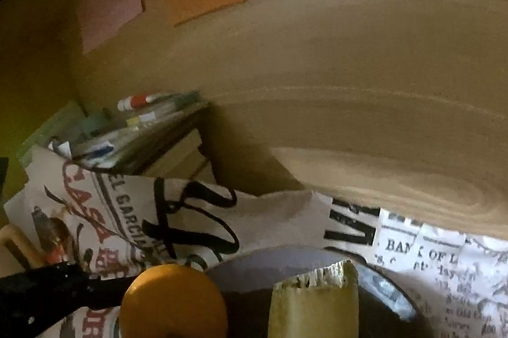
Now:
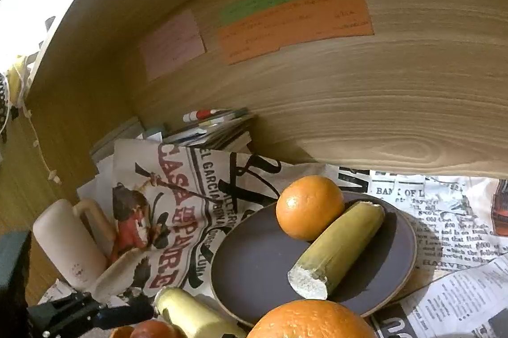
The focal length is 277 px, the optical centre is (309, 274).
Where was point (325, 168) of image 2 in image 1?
[309, 200]
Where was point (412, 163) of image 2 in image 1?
[448, 210]
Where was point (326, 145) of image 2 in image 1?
[315, 159]
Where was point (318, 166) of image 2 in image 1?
[299, 197]
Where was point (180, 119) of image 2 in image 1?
[116, 107]
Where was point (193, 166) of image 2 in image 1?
[105, 199]
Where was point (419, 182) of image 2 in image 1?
[454, 244]
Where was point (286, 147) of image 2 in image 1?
[257, 155]
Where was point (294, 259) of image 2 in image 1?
out of view
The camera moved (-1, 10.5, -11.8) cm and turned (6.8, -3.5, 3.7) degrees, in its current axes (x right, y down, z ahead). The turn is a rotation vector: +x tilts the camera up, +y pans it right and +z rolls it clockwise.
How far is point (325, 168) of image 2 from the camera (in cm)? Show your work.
In image 1: (309, 200)
Lens distortion: too large to triangulate
Estimated depth ≈ 35.0 cm
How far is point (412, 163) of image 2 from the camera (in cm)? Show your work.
In image 1: (448, 210)
Lens distortion: too large to triangulate
Estimated depth ≈ 31.0 cm
